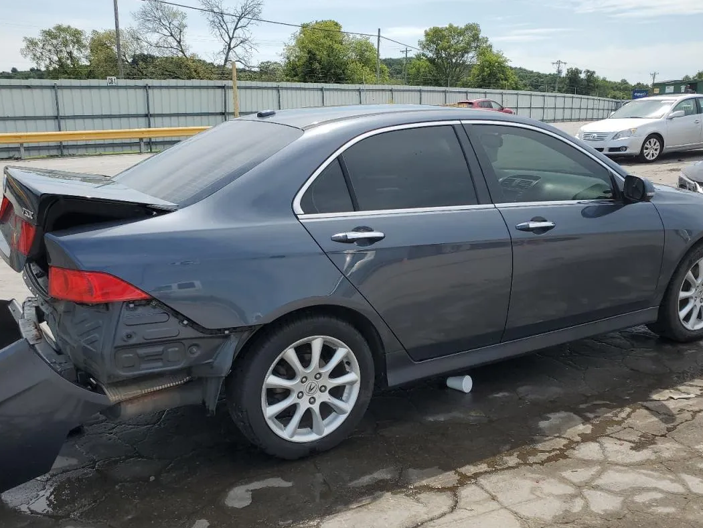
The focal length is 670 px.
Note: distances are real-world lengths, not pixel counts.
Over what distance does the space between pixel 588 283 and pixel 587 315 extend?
21cm

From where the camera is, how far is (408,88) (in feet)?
123

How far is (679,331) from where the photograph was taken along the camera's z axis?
4.67 metres

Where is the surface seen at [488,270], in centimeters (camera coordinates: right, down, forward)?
(73, 3, 357)

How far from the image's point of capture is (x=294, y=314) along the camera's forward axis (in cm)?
306

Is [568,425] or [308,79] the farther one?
[308,79]

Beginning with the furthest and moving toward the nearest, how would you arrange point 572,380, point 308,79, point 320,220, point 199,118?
point 308,79
point 199,118
point 572,380
point 320,220

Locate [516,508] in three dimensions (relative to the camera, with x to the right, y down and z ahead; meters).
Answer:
(0.71, 1.05, 2.85)

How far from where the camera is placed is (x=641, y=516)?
9.16 ft

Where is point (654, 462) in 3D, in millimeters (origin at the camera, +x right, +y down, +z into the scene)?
(1461, 958, 3229)

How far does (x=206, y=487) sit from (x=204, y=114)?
2766 cm

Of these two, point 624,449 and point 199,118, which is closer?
point 624,449

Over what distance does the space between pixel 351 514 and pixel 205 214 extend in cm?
144

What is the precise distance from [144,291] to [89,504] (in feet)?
3.34

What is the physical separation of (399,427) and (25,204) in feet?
7.06

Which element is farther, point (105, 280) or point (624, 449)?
point (624, 449)

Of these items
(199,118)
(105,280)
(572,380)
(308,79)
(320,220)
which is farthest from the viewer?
(308,79)

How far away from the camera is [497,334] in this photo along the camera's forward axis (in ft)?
12.2

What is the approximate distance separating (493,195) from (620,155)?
1282 cm

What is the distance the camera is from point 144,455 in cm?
329

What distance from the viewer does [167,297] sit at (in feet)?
8.89

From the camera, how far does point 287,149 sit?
127 inches

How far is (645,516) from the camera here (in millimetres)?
2793
